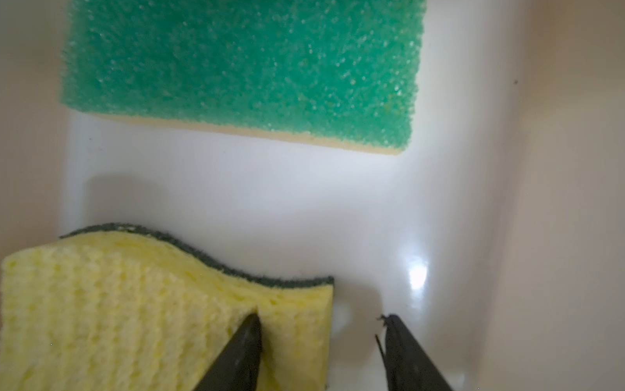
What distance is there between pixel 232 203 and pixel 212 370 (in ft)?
0.18

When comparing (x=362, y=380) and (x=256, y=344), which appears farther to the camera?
(x=362, y=380)

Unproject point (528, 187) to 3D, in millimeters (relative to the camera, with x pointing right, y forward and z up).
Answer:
(77, 90, 3)

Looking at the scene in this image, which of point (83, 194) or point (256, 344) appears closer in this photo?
point (256, 344)

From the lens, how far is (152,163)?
0.362 feet

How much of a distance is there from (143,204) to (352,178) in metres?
0.09

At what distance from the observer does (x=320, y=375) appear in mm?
92

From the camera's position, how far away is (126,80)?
9.1 centimetres

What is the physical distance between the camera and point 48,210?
10.9 cm

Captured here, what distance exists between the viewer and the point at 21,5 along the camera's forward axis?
0.09m

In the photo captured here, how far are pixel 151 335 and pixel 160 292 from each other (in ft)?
0.04

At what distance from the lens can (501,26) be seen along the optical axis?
93mm

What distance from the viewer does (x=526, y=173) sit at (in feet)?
0.30

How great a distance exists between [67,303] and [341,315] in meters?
0.10

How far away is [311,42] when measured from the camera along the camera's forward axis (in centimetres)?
8.6

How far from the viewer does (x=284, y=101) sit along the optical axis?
0.290 feet

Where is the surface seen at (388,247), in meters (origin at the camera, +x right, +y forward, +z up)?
(0.030, 0.103, -0.019)

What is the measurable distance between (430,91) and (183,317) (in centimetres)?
11.8

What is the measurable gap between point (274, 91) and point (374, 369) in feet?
0.35

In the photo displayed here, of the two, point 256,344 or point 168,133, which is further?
point 168,133

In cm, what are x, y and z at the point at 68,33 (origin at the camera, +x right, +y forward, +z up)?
(-8.6, 9.4, 5.4)
